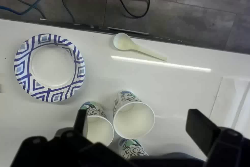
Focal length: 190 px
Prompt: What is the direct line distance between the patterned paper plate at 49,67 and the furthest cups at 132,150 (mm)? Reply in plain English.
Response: Approximately 280 millimeters.

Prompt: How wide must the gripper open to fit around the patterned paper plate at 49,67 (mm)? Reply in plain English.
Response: Roughly 150 millimeters.

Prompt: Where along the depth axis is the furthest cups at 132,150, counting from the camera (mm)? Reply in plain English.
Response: Around 449 millimeters.

